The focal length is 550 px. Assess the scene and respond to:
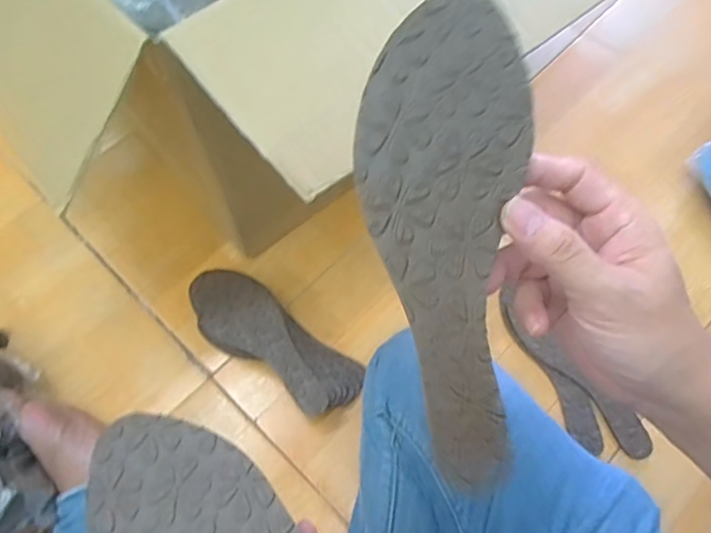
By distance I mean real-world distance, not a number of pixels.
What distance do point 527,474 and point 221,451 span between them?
11.70 inches

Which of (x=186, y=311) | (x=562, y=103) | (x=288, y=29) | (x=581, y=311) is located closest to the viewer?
(x=581, y=311)

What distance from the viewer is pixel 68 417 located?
59.8cm

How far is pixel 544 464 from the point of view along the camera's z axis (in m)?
0.47

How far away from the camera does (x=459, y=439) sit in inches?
9.65

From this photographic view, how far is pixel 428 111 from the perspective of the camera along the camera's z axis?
25.1cm

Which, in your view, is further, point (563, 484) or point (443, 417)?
point (563, 484)

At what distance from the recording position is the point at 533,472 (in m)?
0.47

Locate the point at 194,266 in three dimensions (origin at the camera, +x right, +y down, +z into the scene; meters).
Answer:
(-0.222, 0.000, 0.748)

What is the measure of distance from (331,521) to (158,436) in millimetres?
365

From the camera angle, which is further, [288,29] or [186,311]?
[186,311]

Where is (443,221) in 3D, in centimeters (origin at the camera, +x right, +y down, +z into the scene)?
(4.0, -2.0, 25.0)

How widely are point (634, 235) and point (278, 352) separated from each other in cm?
44.8

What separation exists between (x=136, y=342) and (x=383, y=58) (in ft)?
1.87

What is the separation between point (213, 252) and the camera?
75.4cm

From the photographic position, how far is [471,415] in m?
0.25

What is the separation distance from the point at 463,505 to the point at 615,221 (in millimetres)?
315

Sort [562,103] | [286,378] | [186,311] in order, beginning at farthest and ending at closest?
[562,103], [186,311], [286,378]

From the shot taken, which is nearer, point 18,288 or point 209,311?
point 209,311

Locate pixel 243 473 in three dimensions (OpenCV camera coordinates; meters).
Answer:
(-0.058, 0.107, 0.279)

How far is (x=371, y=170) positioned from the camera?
25.1 centimetres

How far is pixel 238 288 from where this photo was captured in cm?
67.1

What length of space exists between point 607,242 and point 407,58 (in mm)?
124
